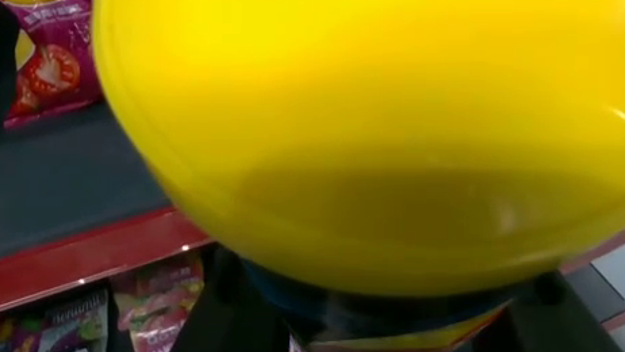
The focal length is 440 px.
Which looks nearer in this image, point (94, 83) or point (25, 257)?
point (25, 257)

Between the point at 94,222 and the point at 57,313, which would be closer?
the point at 94,222

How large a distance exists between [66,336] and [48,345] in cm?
2.8

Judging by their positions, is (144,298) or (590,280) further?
(590,280)

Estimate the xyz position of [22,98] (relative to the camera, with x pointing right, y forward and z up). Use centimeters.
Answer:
(-27.8, 44.3, 7.4)

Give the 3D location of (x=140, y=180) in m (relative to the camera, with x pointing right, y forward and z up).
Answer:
(-0.144, 0.380, -0.004)

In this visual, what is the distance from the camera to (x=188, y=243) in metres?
0.359

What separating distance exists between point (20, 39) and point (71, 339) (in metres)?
0.486

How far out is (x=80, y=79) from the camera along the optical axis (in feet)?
1.436

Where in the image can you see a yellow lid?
[421,98]

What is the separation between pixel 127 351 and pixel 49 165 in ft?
1.340

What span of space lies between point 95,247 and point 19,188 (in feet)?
0.333

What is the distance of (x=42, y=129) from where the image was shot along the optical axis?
0.447 metres

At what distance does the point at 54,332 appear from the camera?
730mm

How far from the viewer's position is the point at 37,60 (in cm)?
42.9

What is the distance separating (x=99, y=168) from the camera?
0.396 m

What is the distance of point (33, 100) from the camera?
0.443m

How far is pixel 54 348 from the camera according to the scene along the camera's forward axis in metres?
0.707
